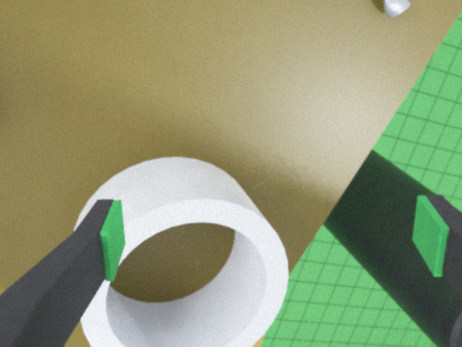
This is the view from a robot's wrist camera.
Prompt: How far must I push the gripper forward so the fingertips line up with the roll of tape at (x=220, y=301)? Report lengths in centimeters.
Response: 12.2 centimeters

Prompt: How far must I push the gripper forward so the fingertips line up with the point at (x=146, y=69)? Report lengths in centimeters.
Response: 12.8 centimeters

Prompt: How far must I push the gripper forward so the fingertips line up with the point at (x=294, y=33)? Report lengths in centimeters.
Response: 15.0 centimeters

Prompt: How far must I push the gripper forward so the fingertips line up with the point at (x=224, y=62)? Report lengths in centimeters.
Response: 13.9 centimeters

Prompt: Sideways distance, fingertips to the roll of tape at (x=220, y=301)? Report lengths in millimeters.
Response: left by 15 millimeters

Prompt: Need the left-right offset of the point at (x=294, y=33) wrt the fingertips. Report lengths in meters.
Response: right by 0.021 meters

